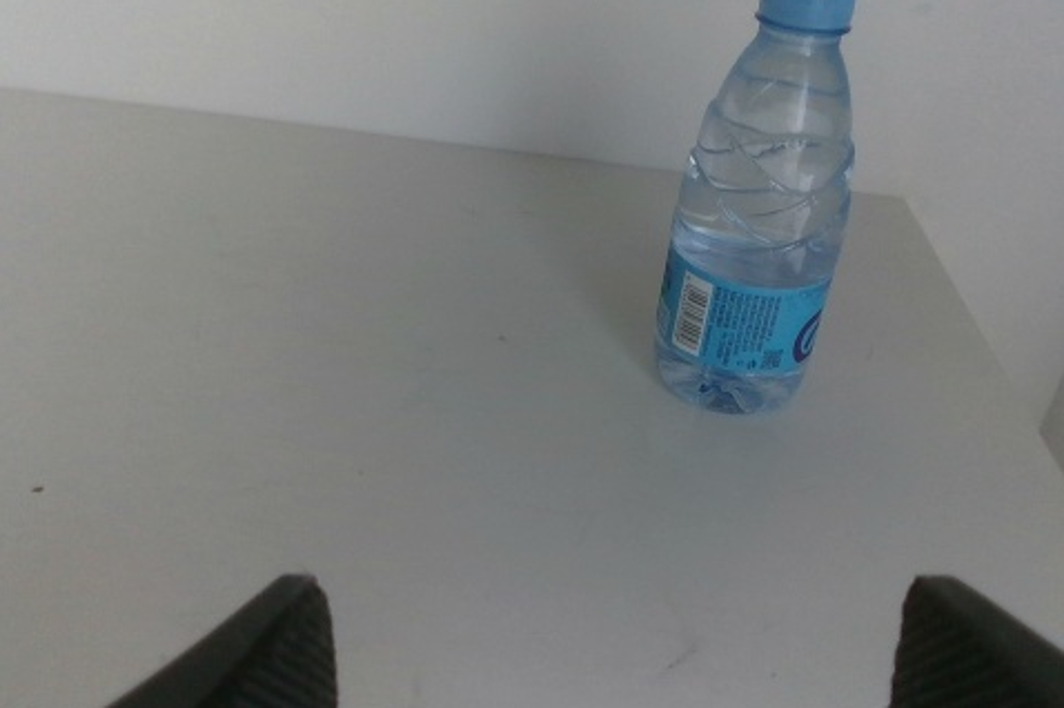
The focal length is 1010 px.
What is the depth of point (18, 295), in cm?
43.4
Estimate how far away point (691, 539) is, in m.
0.356
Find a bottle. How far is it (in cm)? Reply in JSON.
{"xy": [762, 203], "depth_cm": 36.5}
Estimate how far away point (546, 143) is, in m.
0.641
